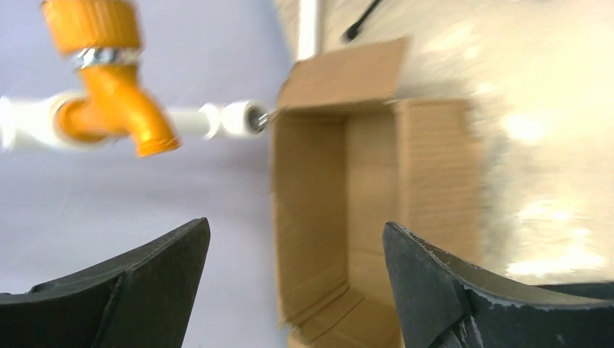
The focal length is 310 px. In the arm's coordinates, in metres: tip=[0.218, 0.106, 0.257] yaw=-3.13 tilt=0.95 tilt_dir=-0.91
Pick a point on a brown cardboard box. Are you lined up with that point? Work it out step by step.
Brown cardboard box: pixel (376, 163)
Going straight down, the gripper lands at: (399, 192)
Gap right in the image ≈ -0.091 m
Gap up in the image ≈ 0.006 m
Image right, in the arm's axes = (cos(yaw), sin(yaw)) = (cos(-3.13), sin(-3.13)) = (-1.000, -0.012)
Image up, in the arm's axes = (-sin(yaw), cos(yaw)) = (0.012, -1.000)
Move = gap right × image right + gap up × image up = -0.091 × (-1.000, -0.012) + 0.006 × (0.012, -1.000) = (0.091, -0.005) m
Target = tip + move = (0.218, 0.106) + (0.091, -0.005) = (0.309, 0.101) m
Distance to move = √(0.091² + (-0.005)²) = 0.091 m
Lined up (within 0.02 m)? 0.091 ≥ 0.02, so no
